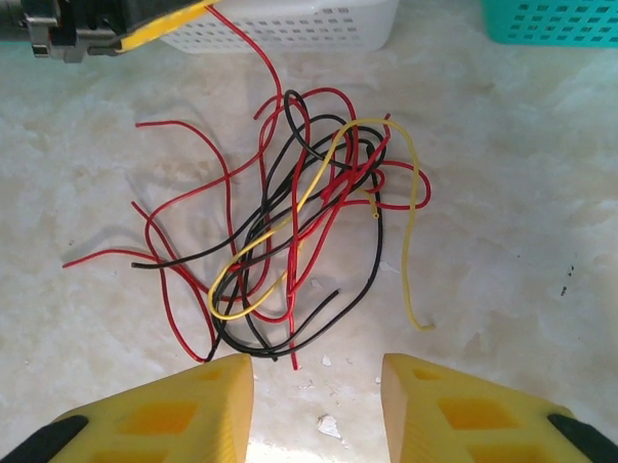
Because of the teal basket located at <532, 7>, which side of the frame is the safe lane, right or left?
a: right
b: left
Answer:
b
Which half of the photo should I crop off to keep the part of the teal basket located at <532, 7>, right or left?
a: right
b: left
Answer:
b
